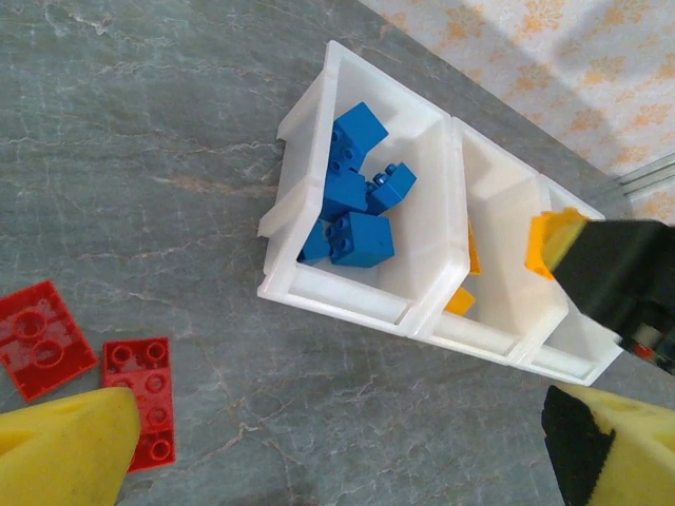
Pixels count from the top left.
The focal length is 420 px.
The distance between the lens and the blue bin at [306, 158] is 263 mm.
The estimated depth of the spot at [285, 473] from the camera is 253 mm.
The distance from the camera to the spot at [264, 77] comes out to 352 mm.
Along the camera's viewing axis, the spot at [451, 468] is 324 mm out.
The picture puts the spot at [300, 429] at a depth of 268 mm.
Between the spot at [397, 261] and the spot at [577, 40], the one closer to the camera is the spot at [397, 261].
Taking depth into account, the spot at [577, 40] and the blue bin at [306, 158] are 488 mm apart.
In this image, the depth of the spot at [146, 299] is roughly 242 mm.
